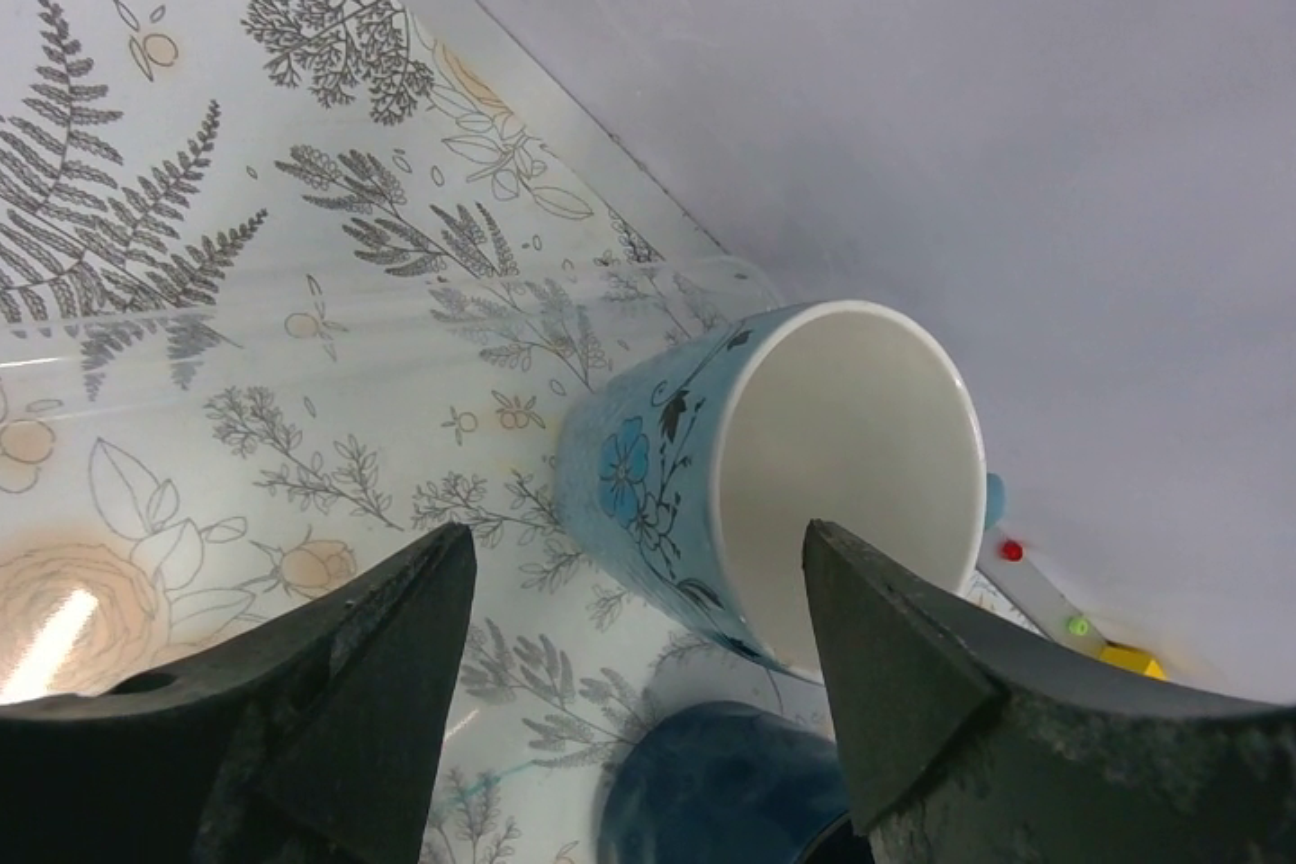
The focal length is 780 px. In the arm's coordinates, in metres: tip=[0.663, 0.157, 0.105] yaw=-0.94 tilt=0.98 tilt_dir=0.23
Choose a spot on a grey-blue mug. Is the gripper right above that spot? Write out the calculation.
Grey-blue mug: pixel (794, 422)
Going straight down, the gripper lands at: (481, 501)
Offset right in the image ≈ 0.061 m
Offset up in the image ≈ 0.022 m
Image right, in the arm's axes = (cos(yaw), sin(yaw)) = (cos(-0.94), sin(-0.94)) = (0.590, -0.808)
Image up, in the arm's axes = (-sin(yaw), cos(yaw)) = (0.808, 0.590)
Move = offset right * image right + offset up * image up = 0.061 * (0.590, -0.808) + 0.022 * (0.808, 0.590) = (0.054, -0.036) m
New position = tip + move = (0.663, 0.157) + (0.054, -0.036) = (0.717, 0.121) m
Length of the move = sqrt(0.054^2 + (-0.036)^2) = 0.065 m
Lined up (within 0.02 m)? 0.065 >= 0.02, so no
